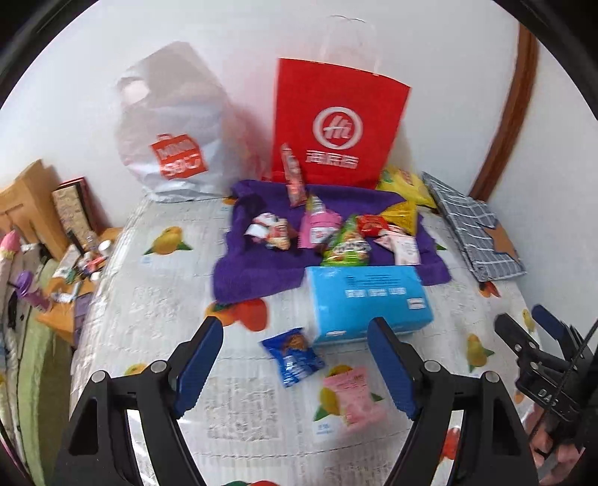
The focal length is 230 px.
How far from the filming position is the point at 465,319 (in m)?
0.30

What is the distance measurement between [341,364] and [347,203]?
31.5 centimetres

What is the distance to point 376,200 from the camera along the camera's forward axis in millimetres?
454

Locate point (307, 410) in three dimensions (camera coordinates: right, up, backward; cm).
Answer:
(1.3, -16.1, -20.8)

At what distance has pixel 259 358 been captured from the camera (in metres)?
0.24

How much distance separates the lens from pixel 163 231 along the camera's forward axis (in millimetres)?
352

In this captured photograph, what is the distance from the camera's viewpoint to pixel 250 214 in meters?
0.37

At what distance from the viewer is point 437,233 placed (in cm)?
44.0

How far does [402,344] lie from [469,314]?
351 millimetres

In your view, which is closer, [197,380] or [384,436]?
[197,380]

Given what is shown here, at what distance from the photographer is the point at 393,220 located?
398 mm

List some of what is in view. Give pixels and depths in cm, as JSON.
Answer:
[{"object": "pink snack packet", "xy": [353, 396], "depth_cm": 22.1}, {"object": "blue snack packet", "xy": [292, 355], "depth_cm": 23.5}]

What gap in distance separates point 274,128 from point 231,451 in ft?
1.52

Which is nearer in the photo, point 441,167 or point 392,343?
point 392,343

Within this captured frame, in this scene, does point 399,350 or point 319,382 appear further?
point 319,382

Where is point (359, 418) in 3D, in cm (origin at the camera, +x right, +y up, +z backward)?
(7.1, -17.5, -20.2)

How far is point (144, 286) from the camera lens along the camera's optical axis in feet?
0.92

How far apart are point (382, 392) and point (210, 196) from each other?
43.3 centimetres
